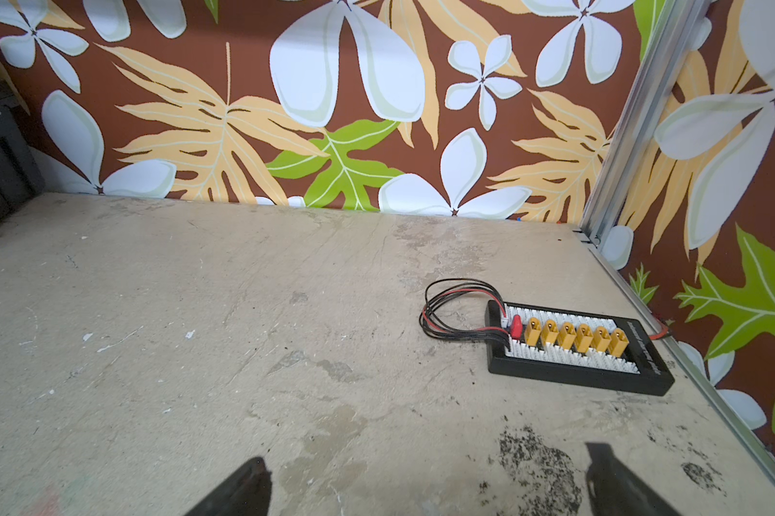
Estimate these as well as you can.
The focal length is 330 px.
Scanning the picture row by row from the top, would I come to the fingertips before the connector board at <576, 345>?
no
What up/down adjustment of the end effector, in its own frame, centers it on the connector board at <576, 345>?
down: 72 millimeters
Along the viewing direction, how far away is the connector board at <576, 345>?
271 millimeters
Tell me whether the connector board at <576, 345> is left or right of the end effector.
right
